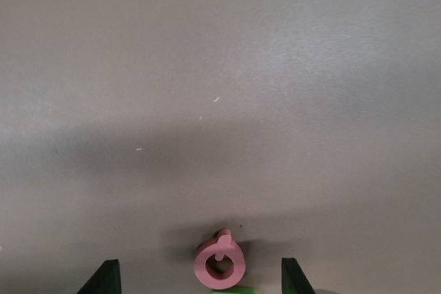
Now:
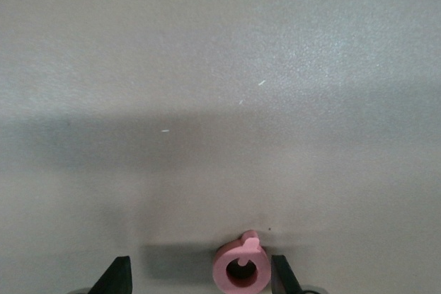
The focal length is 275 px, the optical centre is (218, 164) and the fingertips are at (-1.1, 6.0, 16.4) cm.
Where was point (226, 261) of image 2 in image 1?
[204, 258]
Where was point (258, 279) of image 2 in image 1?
[234, 271]
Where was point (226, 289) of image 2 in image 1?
[208, 282]
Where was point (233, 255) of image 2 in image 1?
[210, 251]
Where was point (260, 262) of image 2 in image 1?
[234, 256]
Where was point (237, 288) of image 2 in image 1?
[217, 281]
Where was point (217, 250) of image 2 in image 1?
[197, 248]
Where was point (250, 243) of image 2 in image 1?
[223, 240]
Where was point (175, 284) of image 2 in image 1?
[163, 282]
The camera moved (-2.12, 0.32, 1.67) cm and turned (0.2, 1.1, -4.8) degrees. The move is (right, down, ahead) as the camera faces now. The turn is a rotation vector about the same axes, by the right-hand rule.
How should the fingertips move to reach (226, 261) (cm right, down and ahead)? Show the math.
Match in image 1: (204, 258)
Lens distortion: small
With the camera's turn undone = (204, 258) rotated by (-0.2, -1.1, 4.8) degrees = (191, 257)
Disparity in x = 191 - 226 = -35 px
Pixels from centre = 191 - 218 = -27 px
Depth = (focal length × move right - pixels from centre × move ahead) / disparity = (275 × (-2.12) - (-27) × 1.67) / (-35) = (-583 - (-45.09)) / (-35) = -537.91 / (-35) = 15.4 cm
Right of the camera = (x - centre x) × depth / focal length = (226 - 218) × 15.4 / 275 = 0.4 cm
Down from the camera = (y - centre y) × depth / focal length = (261 - 164) × 15.4 / 275 = 5.4 cm
From the fingertips = (right, down, depth) - fingertips = (0.4, 5.4, 15.4) - (-1.1, 6.0, 16.4) = (1.5, -0.6, -1.0) cm
Between the fingers? yes
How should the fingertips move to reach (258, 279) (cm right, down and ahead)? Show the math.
Match in image 1: (234, 271)
Lens distortion: small
With the camera's turn undone = (234, 271) rotated by (-0.2, -1.1, 4.8) degrees = (220, 273)
Disparity in x = 220 - 258 = -38 px
Pixels from centre = 220 - 218 = 2 px
Depth = (focal length × move right - pixels from centre × move ahead) / disparity = (275 × (-2.12) - 2 × 1.67) / (-38) = (-583 - 3.34) / (-38) = -586.34 / (-38) = 15.4 cm
Right of the camera = (x - centre x) × depth / focal length = (258 - 218) × 15.4 / 275 = 2.2 cm
Down from the camera = (y - centre y) × depth / focal length = (279 - 164) × 15.4 / 275 = 6.4 cm
From the fingertips = (right, down, depth) - fingertips = (2.2, 6.4, 15.4) - (-1.1, 6.0, 16.4) = (3.3, 0.4, -1.0) cm
Between the fingers? maybe
